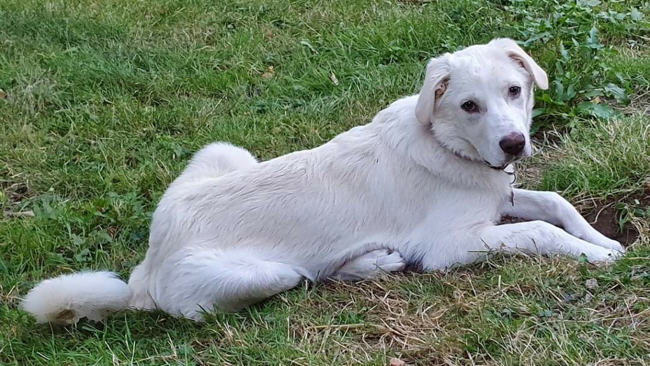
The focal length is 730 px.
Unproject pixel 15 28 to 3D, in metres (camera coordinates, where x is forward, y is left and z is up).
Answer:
(7.21, 3.05, 1.52)

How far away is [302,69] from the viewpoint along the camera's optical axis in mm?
6457

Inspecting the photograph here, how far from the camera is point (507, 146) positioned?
3.56 m

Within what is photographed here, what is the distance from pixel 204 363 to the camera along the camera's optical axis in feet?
11.2

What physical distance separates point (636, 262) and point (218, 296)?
205 cm

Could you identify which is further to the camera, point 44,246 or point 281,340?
point 44,246

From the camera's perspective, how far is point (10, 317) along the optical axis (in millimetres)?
3932

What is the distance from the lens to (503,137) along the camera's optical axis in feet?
11.7

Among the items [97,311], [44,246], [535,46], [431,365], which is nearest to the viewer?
[431,365]

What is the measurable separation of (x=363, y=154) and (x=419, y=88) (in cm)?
191

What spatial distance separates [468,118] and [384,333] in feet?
3.82

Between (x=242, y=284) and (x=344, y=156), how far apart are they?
3.04 feet

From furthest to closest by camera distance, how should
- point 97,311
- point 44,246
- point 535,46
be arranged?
point 535,46 → point 44,246 → point 97,311

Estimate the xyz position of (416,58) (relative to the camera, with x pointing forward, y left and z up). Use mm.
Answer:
(6175, -768, 1052)

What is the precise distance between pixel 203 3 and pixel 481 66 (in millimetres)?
4627

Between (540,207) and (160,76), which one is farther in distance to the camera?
(160,76)

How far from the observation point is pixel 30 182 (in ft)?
17.7

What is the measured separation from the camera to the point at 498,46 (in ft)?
12.6

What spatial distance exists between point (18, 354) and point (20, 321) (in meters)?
0.26

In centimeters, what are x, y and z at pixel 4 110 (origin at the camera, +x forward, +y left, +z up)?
(618, 270, 61)

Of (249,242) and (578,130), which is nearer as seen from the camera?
(249,242)

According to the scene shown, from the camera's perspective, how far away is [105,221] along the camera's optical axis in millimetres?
4875

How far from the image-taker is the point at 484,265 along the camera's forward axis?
12.3 feet
